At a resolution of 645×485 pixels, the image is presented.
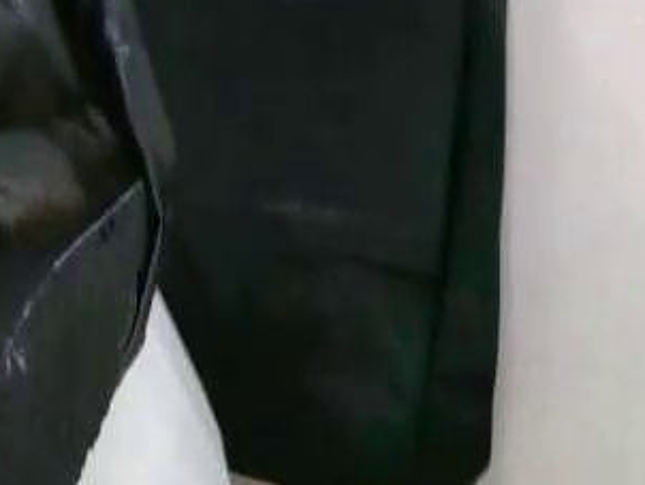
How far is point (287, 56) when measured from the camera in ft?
1.144

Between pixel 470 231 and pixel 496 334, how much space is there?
4.3 centimetres

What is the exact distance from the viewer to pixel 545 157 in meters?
0.369

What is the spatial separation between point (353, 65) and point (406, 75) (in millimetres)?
27

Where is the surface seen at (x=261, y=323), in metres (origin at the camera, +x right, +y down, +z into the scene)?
(-0.032, 0.032, 0.383)

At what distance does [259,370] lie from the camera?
1.277ft

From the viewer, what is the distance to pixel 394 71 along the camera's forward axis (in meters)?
0.334

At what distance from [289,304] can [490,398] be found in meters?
0.112

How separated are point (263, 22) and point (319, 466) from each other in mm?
183

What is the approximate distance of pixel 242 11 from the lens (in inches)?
13.79

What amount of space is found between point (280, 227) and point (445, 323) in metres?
0.093

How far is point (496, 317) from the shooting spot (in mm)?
347

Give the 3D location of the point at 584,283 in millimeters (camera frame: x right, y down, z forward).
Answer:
(146, 17, 377)

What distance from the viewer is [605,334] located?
14.97 inches

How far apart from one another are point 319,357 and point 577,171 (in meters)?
0.159

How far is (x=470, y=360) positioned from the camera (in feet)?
1.160

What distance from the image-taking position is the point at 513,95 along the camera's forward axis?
0.366 m

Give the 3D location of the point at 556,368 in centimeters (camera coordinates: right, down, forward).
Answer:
(13.5, 5.4, 39.3)
